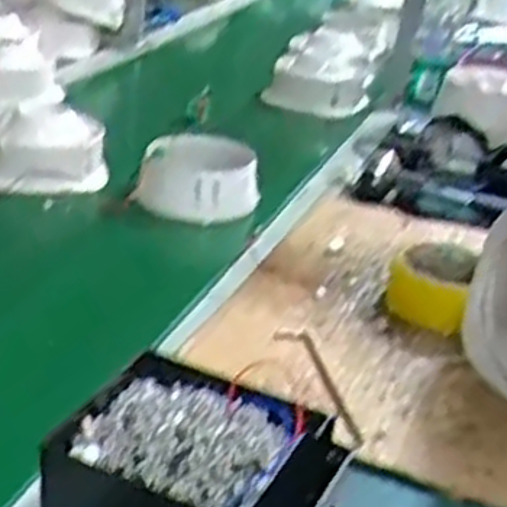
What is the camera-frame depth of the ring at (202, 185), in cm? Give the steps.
Opposite edges: (129, 194), (259, 194)
True size parallel to the image plane ≈ 13.6 cm
Size in the image = 259 − 129 = 130 px
Focal length ≈ 970 px
Distance = focal length × true size / size in the image = 970 × 13.6 / 130 = 101.5 cm
